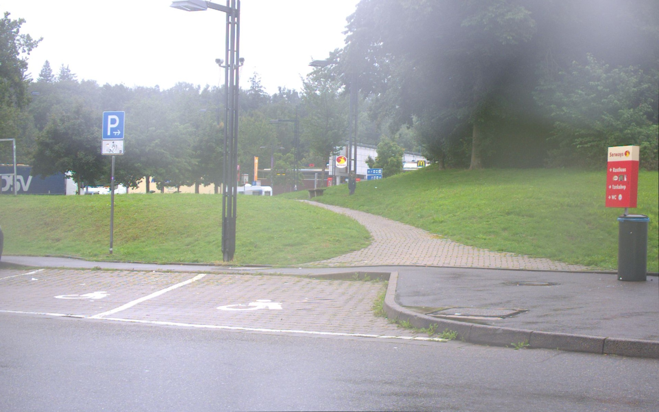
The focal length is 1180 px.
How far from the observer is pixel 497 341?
11.6 metres

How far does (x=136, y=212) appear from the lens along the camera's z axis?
29.9 m

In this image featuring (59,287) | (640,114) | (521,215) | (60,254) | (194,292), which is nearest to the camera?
(194,292)

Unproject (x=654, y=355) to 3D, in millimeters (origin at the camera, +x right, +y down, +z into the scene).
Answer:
(2900, 1356, 10443)

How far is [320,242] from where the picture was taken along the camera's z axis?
25.0m

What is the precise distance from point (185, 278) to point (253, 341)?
8436mm

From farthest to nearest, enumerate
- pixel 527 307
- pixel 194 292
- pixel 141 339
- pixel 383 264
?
pixel 383 264
pixel 194 292
pixel 527 307
pixel 141 339

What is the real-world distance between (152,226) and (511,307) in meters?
15.7

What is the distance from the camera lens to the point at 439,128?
54.2 m

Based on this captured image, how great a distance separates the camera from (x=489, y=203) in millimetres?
31160

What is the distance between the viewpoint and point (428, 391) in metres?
8.90

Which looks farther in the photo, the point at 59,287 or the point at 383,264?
the point at 383,264

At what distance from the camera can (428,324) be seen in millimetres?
12646

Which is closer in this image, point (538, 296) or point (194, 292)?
point (538, 296)

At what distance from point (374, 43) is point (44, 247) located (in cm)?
1970

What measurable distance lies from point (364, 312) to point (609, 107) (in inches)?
1096

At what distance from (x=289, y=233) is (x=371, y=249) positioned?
2522 millimetres

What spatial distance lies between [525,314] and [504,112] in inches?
1277

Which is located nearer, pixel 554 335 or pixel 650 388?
pixel 650 388

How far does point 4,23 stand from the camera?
55285 mm

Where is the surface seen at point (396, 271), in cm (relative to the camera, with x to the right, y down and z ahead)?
(110, 110, 1874)

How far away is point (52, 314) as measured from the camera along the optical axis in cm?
1510

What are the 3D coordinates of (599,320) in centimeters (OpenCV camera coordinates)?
(291, 125, 1256)
